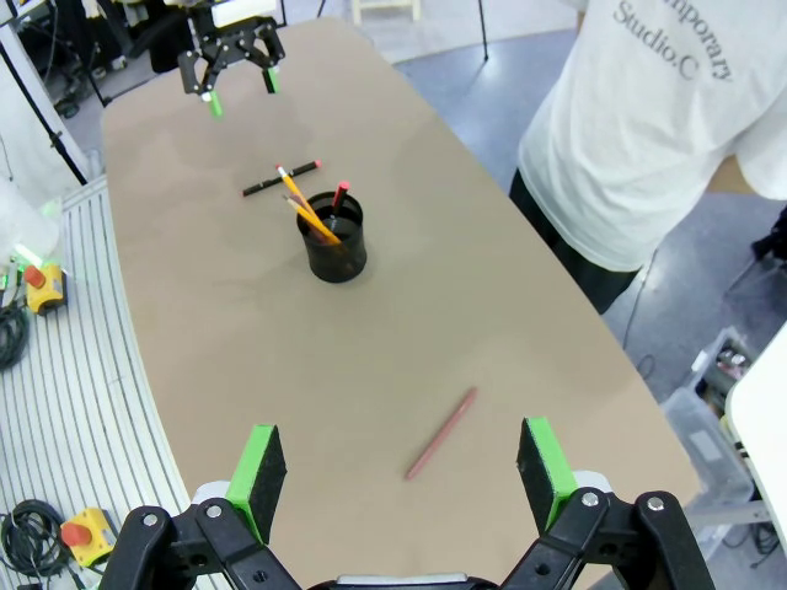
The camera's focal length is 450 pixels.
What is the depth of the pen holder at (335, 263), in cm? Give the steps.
True span ≈ 12.0 cm
Opposite edges: (327, 192), (335, 281)
Span in the image = √((335 - 327)² + (281 - 192)²) = 89 px
Depth = focal length × true span / span in the image = 450 × 12.0 / 89 = 60.7 cm
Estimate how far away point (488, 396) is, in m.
0.545
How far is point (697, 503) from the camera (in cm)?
126.7
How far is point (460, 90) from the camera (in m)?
2.175
